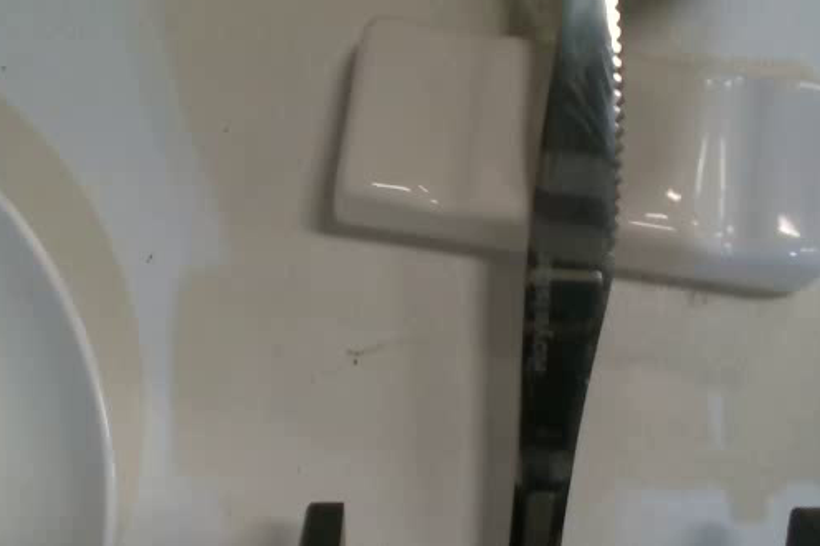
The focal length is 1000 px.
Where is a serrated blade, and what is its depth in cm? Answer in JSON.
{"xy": [577, 176], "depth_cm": 19.6}
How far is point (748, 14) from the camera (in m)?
0.22
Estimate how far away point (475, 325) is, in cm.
21.3
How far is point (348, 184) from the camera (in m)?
0.20
